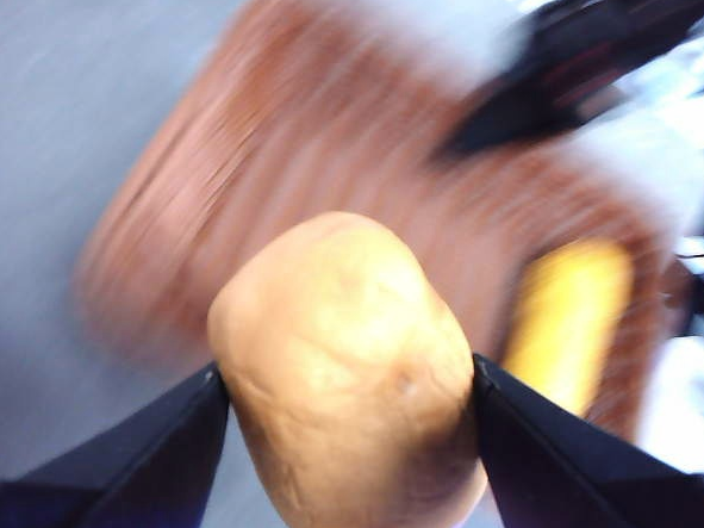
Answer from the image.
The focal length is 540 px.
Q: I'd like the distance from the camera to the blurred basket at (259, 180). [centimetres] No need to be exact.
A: 35cm
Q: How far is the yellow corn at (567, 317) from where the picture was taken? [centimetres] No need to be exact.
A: 34cm
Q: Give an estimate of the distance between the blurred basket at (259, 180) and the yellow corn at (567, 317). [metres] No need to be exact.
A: 0.21m
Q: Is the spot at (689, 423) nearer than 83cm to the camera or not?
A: Yes
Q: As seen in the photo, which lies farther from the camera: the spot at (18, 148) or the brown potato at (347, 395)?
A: The spot at (18, 148)
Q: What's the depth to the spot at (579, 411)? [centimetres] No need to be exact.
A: 33cm
